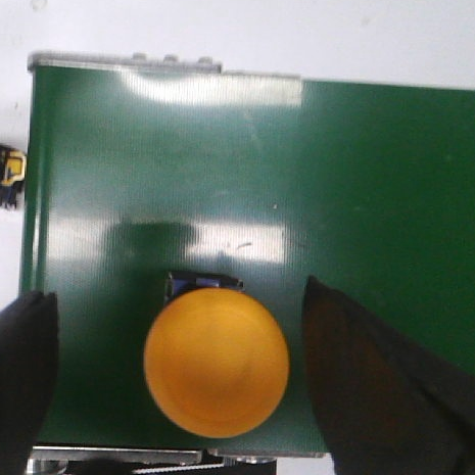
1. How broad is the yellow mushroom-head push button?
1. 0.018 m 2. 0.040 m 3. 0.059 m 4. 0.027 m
2. 0.040 m
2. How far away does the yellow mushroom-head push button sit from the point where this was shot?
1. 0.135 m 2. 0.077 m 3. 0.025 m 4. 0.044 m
1. 0.135 m
